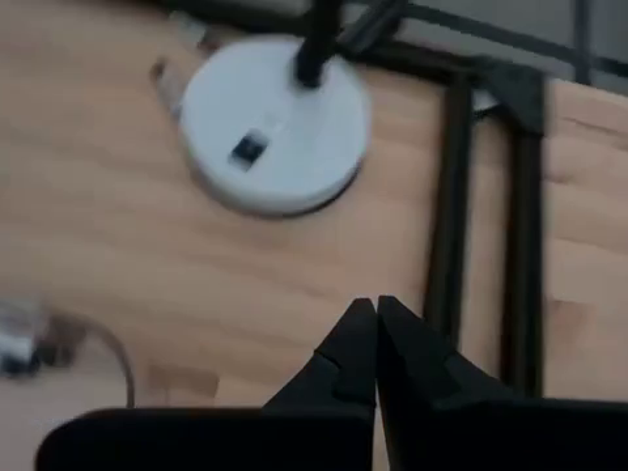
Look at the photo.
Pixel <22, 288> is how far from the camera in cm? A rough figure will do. It's roughly 26 centimetres from the lens.
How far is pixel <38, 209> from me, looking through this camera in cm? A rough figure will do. Looks like 28 centimetres.
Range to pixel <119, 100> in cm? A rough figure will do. The depth is 31 centimetres.
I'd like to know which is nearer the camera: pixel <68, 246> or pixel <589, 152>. That's pixel <68, 246>.
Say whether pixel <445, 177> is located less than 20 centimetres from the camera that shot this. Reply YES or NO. NO
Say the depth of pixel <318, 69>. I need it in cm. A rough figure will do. 28 centimetres.
